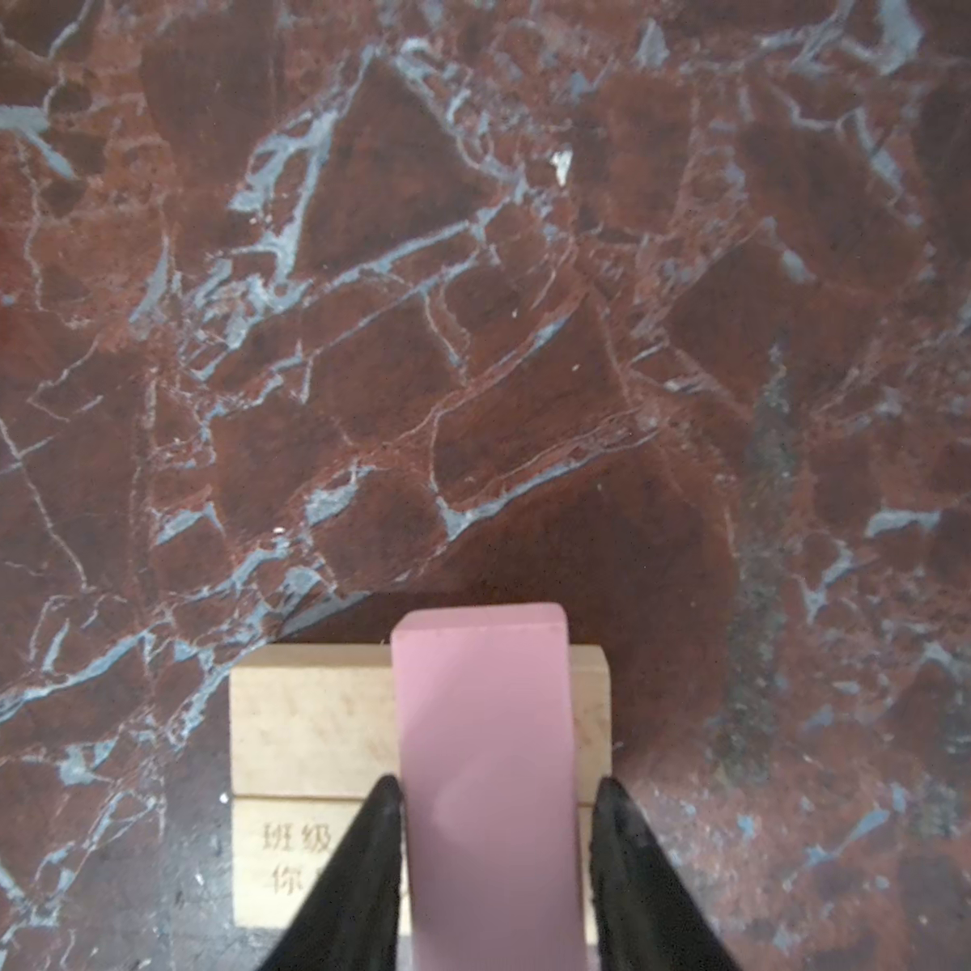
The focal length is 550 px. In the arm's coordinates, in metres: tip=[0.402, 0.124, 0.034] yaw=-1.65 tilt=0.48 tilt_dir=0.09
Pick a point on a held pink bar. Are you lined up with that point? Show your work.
Held pink bar: pixel (487, 714)
Going straight down, the gripper lands at: (485, 802)
Error right in the picture ~ 0.002 m
Error up in the picture ~ 0.016 m
Picture right, in the arm's axes = (cos(yaw), sin(yaw)) = (cos(-1.65), sin(-1.65)) = (-0.079, -0.997)
Picture up, in the arm's axes = (-sin(yaw), cos(yaw)) = (0.997, -0.079)
Move = error right * picture right + error up * picture up = 0.002 * (-0.079, -0.997) + 0.016 * (0.997, -0.079) = (0.016, -0.003) m
New position = tip + move = (0.402, 0.124) + (0.016, -0.003) = (0.418, 0.121) m
Distance to move = sqrt(0.016**2 + (-0.003)**2) = 0.016 m
Lined up (within 0.02 m)? 0.016 < 0.02, so yes
